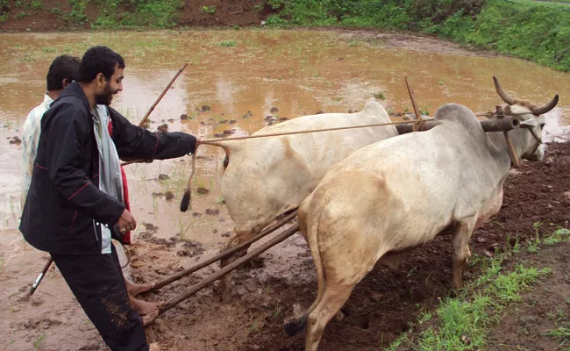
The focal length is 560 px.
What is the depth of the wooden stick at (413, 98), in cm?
480.1
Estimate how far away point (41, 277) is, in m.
4.039
